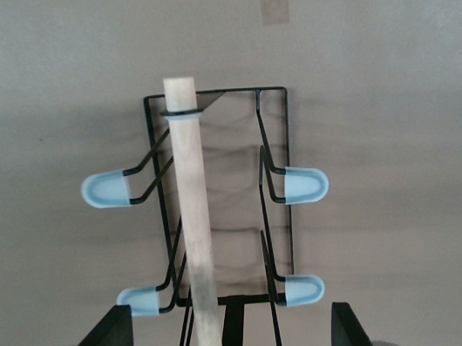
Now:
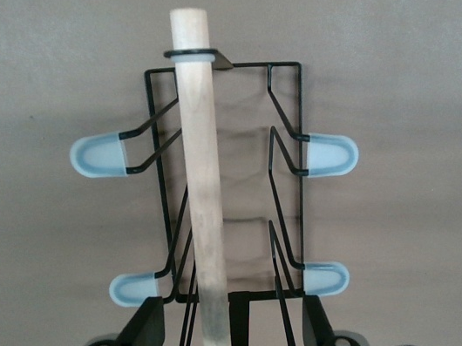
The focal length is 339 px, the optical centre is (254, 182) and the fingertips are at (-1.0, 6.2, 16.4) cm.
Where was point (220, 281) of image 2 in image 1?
[211, 295]
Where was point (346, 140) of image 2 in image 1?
[318, 172]
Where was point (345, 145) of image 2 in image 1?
[317, 176]
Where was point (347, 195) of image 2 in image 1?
[333, 206]
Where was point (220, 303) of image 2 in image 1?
[211, 313]
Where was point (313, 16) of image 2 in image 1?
[297, 44]
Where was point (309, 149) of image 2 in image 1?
[286, 181]
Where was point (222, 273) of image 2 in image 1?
[213, 288]
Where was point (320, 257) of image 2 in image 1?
[309, 263]
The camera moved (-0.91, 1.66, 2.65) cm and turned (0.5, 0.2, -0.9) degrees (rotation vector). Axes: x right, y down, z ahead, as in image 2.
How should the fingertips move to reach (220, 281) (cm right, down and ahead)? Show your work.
Same point in image 1: (211, 295)
Lens distortion: small
With the camera's turn undone = (211, 295) rotated by (-0.5, -0.2, 0.9) degrees = (208, 298)
Parallax in y = 298 - 281 = 17 px
Pixels from centre = 298 - 182 = 116 px
Depth = (focal length * move down - pixels from centre * move ahead) / parallax = (339 * 1.66 - 116 * 2.65) / 17 = (562.74 - 307.4) / 17 = 255.34 / 17 = 15.0 cm
Right of the camera = (x - centre x) * depth / focal length = (220 - 254) * 15.0 / 339 = -1.5 cm
Down from the camera = (y - centre y) * depth / focal length = (281 - 182) * 15.0 / 339 = 4.4 cm
Offset = (right, down, depth) - fingertips = (-1.5, 4.4, 15.0) - (-1.0, 6.2, 16.4) = (-0.5, -1.8, -1.4) cm
Is that point where the fingertips would close? no
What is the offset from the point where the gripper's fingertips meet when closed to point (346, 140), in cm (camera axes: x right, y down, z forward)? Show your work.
Same point in image 1: (318, 172)
Lens distortion: small
With the camera's turn undone = (318, 172) rotated by (-0.5, -0.2, 0.9) degrees = (317, 176)
Parallax in y = 176 - 140 = 36 px
Pixels from centre = 176 - 182 = -6 px
Depth = (focal length * move down - pixels from centre * move ahead) / parallax = (339 * 1.66 - (-6) * 2.65) / 36 = (562.74 - (-15.9)) / 36 = 578.64 / 36 = 16.1 cm
Right of the camera = (x - centre x) * depth / focal length = (346 - 254) * 16.1 / 339 = 4.4 cm
Down from the camera = (y - centre y) * depth / focal length = (140 - 182) * 16.1 / 339 = -2.0 cm
Offset = (right, down, depth) - fingertips = (4.4, -2.0, 16.1) - (-1.0, 6.2, 16.4) = (5.4, -8.2, -0.3) cm
Is that point where the fingertips would close? no
